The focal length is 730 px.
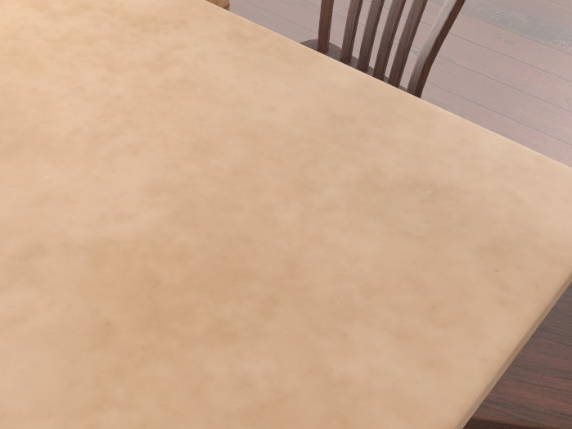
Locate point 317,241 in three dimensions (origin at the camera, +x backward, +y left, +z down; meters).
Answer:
(-0.71, -0.03, 0.03)

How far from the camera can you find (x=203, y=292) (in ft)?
2.18

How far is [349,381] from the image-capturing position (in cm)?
60

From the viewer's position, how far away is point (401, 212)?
0.74 metres

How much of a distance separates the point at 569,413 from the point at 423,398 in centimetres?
54

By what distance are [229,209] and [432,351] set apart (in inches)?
9.7

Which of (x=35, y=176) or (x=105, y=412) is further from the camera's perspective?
(x=35, y=176)

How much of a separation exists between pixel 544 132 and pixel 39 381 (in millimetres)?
2582

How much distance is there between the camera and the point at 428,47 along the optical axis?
4.70ft

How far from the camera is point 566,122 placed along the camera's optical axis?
9.46 ft

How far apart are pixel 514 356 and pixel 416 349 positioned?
10 cm

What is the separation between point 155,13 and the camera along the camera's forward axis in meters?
1.01

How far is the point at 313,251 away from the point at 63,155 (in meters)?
0.31

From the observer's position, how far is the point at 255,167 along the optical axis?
787mm

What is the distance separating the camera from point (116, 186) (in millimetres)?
762

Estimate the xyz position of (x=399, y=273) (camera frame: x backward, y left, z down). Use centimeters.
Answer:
(-69, -11, 6)

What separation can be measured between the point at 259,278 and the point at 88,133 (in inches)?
11.5

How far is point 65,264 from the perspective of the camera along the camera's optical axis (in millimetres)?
684

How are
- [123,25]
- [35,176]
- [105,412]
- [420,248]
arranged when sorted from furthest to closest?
[123,25] → [35,176] → [420,248] → [105,412]

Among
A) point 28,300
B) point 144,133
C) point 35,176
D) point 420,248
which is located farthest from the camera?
point 144,133

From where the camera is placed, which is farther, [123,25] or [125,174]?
[123,25]

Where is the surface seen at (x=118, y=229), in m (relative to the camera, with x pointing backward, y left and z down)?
(-0.72, 0.17, 0.02)

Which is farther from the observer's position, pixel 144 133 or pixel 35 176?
pixel 144 133
